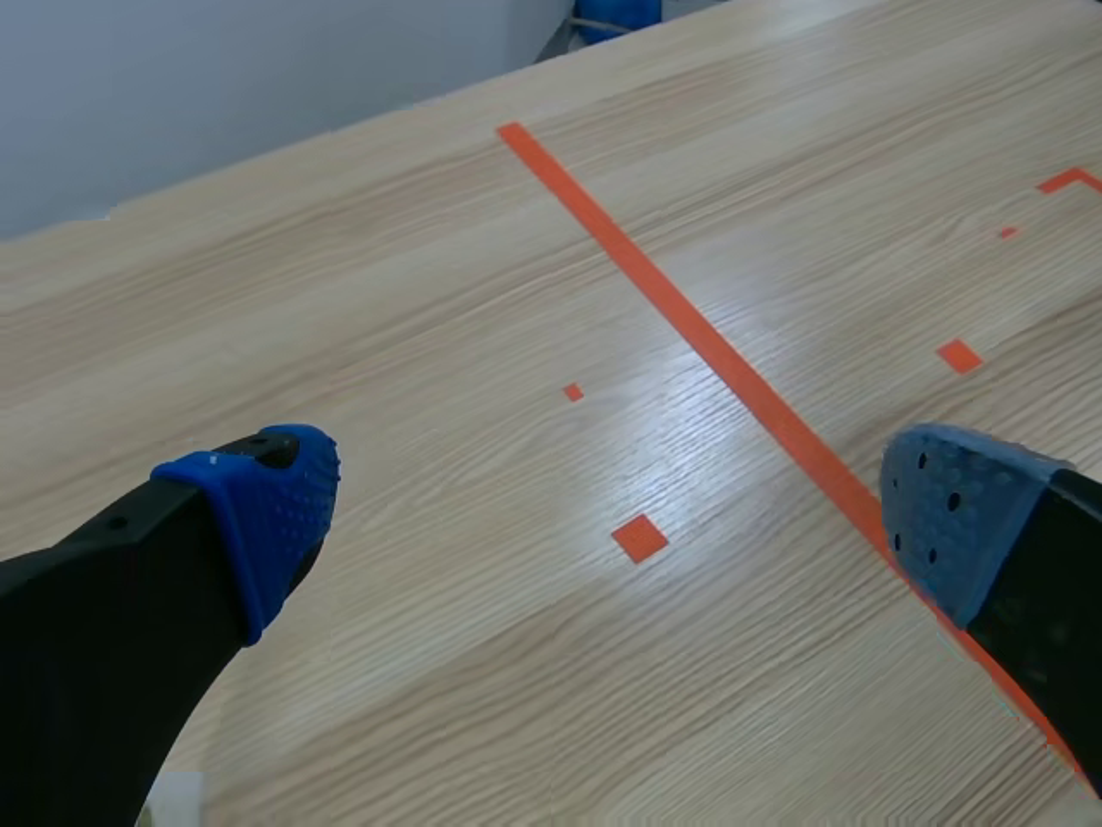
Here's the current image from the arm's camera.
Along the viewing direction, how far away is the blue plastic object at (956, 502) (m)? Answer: 0.095 meters
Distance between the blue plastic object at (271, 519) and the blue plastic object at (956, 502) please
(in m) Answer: 0.097 meters
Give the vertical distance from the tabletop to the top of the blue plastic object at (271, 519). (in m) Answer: 0.223 meters
